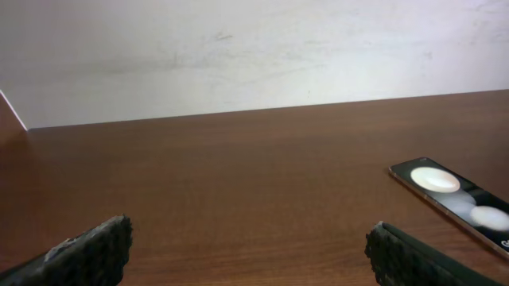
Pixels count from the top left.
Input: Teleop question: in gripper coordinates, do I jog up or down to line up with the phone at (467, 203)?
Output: It's down in the gripper's frame.
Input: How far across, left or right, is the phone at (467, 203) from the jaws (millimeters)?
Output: My estimate is 252mm to the right.
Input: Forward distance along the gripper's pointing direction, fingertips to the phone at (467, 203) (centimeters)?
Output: 17.0cm more.
